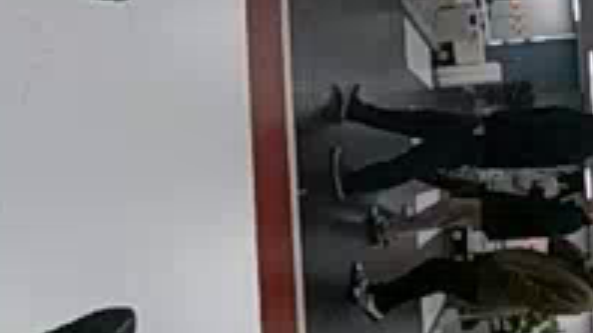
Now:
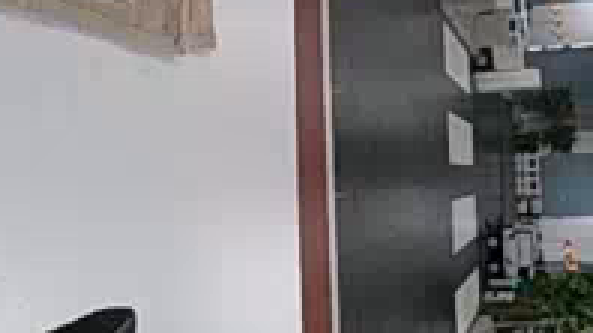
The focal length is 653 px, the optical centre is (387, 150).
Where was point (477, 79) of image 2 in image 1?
[439, 74]
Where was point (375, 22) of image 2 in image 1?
[336, 18]
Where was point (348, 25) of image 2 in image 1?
[308, 22]
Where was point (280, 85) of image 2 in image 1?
[233, 88]
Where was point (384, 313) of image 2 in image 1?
[350, 308]
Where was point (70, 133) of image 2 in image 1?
[21, 141]
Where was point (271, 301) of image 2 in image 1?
[227, 299]
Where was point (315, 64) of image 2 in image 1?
[276, 61]
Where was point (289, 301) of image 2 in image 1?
[246, 299]
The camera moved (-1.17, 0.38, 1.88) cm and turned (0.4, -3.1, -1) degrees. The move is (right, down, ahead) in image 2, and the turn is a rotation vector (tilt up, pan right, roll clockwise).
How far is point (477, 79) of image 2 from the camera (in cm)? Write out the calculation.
In image 1: (439, 74)
Lens distortion: small
With the camera's turn undone = (439, 74) rotated by (-0.4, 3.1, 1) degrees = (476, 79)
Disparity in x = 476 − 477 = -1 px, too small to triangulate
Depth ≈ 924.5 cm
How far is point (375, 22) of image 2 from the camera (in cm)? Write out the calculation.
In image 1: (336, 18)
Lens distortion: small
With the camera's turn undone = (336, 18) rotated by (-0.4, 3.1, 1) degrees = (374, 23)
Disparity in x = 374 − 375 = -1 px, too small to triangulate
Depth ≈ 421.6 cm
